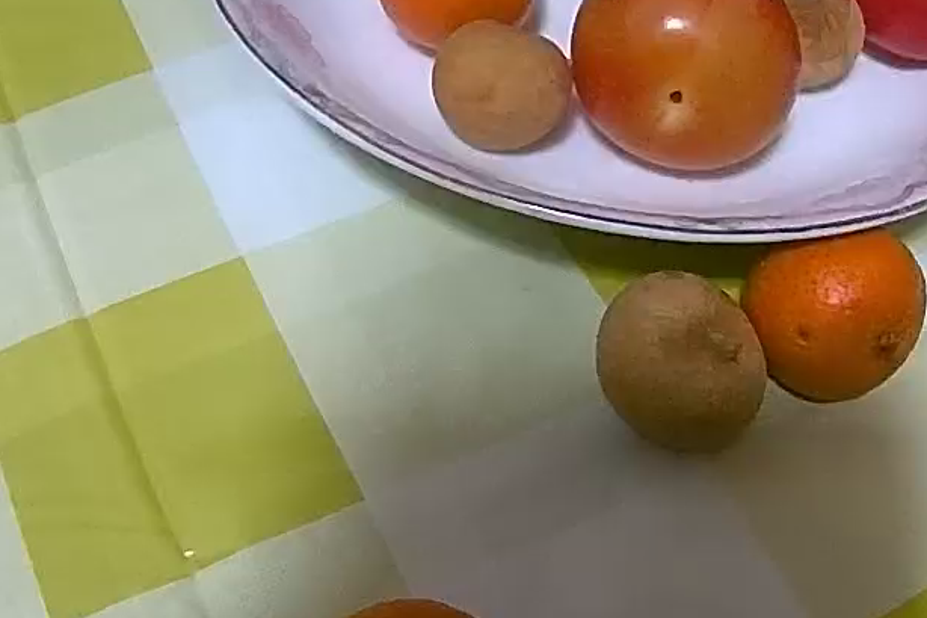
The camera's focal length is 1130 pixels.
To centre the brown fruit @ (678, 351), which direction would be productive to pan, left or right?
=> right
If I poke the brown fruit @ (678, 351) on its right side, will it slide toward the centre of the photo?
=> yes
